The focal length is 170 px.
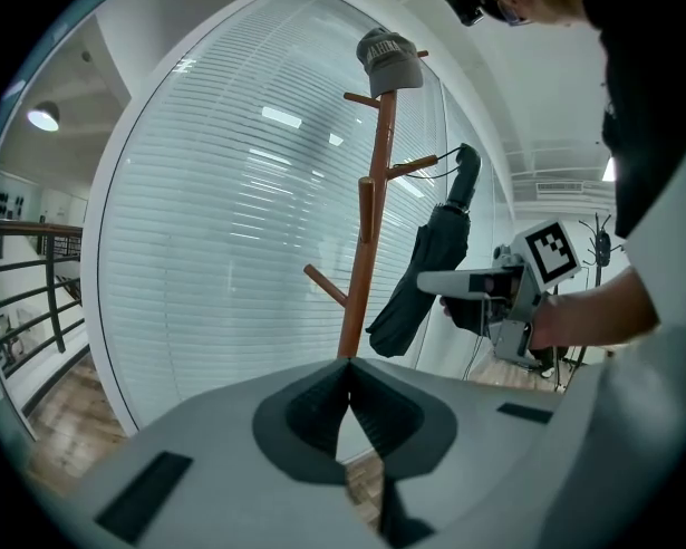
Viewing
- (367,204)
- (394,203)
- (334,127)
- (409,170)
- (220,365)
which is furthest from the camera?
(394,203)

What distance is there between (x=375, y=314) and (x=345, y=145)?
0.509 metres

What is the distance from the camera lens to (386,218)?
499 mm

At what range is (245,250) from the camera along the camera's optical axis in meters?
0.316

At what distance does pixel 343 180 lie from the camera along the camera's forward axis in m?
0.409

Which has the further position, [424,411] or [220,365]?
[220,365]

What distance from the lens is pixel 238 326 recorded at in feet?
1.058

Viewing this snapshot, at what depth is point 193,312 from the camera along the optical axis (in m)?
0.268

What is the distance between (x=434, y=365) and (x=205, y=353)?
1.030 m

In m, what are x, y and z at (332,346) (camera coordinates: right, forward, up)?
(-0.029, 0.459, -0.206)

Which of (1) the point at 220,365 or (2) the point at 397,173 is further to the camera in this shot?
(1) the point at 220,365

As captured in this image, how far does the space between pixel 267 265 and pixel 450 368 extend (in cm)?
128.1

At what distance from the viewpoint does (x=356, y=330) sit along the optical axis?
25.0 centimetres

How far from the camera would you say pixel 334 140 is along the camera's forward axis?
37.6cm

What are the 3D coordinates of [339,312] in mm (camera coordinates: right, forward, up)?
(-9, 457, -107)

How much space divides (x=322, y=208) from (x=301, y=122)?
232 millimetres

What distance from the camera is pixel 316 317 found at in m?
0.422

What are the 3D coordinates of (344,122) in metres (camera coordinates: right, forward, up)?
(0.002, 0.380, 0.433)

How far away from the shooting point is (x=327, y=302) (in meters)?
0.433

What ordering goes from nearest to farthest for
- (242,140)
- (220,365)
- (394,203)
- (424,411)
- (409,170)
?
(424,411) → (409,170) → (242,140) → (220,365) → (394,203)

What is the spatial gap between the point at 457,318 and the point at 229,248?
415 mm

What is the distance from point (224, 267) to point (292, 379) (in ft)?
1.040

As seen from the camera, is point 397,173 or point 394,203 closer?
point 397,173
